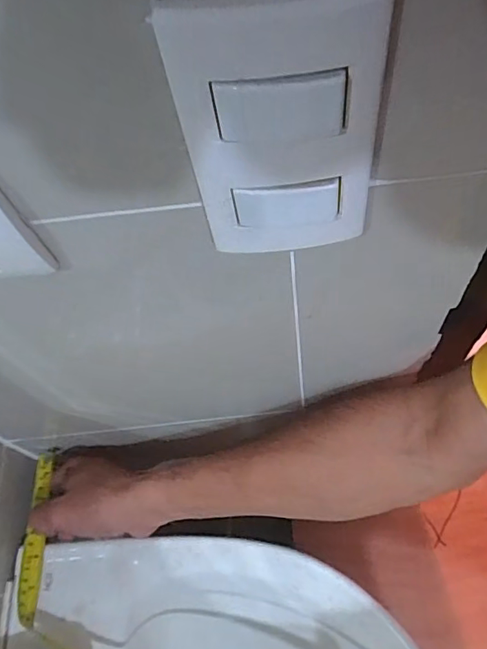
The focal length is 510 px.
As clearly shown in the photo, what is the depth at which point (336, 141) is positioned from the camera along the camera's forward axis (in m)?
0.177

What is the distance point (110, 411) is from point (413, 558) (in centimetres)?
50.5

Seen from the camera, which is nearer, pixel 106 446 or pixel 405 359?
pixel 405 359

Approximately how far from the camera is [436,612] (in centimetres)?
67.1

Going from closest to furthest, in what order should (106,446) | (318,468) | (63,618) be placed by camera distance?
1. (318,468)
2. (63,618)
3. (106,446)

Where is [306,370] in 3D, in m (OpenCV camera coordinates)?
(0.055, 0.037, 0.422)

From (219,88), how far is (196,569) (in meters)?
0.463

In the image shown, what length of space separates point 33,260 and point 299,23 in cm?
15.8

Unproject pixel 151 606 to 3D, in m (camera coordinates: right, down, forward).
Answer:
(-0.085, 0.270, 0.506)

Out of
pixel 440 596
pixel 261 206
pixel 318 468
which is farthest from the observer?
pixel 440 596

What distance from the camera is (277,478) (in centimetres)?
40.1

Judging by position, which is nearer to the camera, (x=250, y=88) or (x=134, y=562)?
(x=250, y=88)

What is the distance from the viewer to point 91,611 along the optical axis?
0.472 metres

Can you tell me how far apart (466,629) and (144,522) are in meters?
0.492

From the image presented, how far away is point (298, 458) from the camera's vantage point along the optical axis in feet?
1.284

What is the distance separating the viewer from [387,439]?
36.9 cm

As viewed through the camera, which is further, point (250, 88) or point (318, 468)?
point (318, 468)

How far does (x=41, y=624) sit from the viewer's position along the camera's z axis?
466mm

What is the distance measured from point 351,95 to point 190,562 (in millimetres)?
459

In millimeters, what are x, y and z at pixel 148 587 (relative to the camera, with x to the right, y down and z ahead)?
(-86, 246, 493)

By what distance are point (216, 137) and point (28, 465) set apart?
1.528 ft

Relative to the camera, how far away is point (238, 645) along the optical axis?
53.7 cm

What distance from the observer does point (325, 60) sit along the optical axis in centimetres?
15.0
